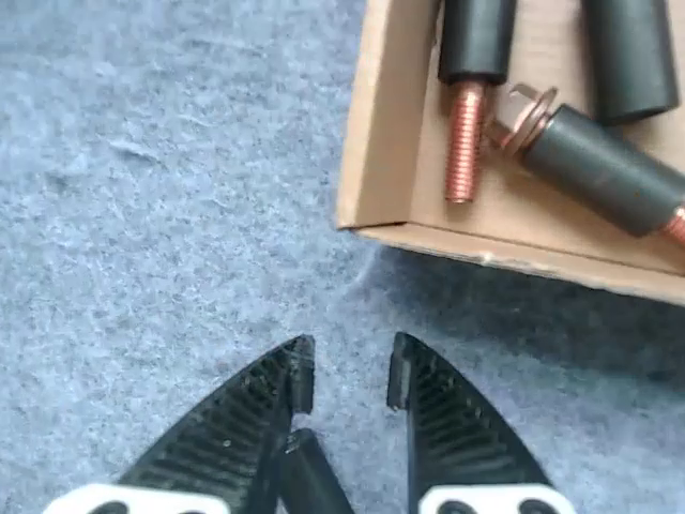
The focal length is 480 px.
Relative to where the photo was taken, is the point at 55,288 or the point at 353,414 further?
the point at 55,288

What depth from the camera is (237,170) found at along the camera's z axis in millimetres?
153

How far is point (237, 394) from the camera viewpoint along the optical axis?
0.101 metres

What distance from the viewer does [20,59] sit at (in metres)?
0.173

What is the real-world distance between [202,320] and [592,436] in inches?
4.81

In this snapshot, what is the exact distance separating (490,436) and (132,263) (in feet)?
0.427

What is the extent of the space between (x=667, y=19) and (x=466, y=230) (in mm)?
65

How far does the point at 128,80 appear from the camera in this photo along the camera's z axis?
161 mm

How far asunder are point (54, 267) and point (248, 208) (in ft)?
0.265

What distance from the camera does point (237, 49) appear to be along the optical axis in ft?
0.494

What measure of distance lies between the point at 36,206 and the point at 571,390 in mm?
188

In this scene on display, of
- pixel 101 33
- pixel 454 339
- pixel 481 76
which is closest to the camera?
pixel 481 76

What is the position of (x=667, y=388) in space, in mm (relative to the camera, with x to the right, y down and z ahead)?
(82, 34, 126)

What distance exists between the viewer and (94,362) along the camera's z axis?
6.84 inches

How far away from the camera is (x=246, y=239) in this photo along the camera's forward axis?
0.154m

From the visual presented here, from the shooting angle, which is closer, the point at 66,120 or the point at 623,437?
the point at 623,437

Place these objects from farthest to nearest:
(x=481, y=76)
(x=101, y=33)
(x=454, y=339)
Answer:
(x=101, y=33) > (x=454, y=339) > (x=481, y=76)

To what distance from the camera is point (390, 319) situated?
0.473ft

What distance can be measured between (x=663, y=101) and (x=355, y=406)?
0.113 metres

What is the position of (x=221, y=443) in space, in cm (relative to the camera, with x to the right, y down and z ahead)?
(-2.4, 3.4, 8.7)

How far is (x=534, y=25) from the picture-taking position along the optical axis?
4.92 inches

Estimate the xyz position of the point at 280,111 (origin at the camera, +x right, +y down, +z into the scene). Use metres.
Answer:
(-0.023, -0.045, 0.148)

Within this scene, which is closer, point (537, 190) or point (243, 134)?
point (537, 190)
